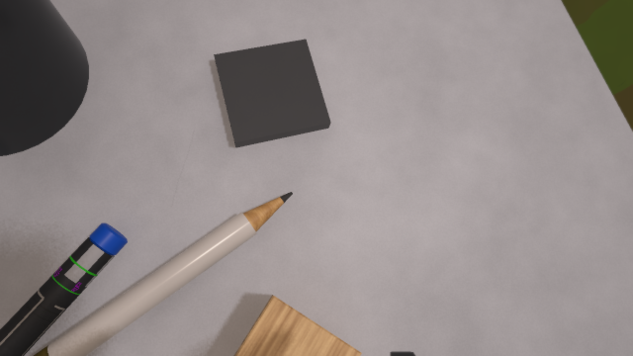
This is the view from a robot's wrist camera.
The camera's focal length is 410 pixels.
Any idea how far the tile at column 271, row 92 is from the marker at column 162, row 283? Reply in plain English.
As the crow flies, the tile at column 271, row 92 to the marker at column 162, row 283 is 11.1 cm.
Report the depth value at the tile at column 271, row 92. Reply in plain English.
In this image, the depth of the tile at column 271, row 92 is roughly 22.5 cm.
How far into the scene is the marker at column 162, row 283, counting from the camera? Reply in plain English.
From where the picture was taken, the marker at column 162, row 283 is about 18.8 cm away.
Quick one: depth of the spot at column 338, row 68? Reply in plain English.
The spot at column 338, row 68 lies at roughly 24.3 cm from the camera.
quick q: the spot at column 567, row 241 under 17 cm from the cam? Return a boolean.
false
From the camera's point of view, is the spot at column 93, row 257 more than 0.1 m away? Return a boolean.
true
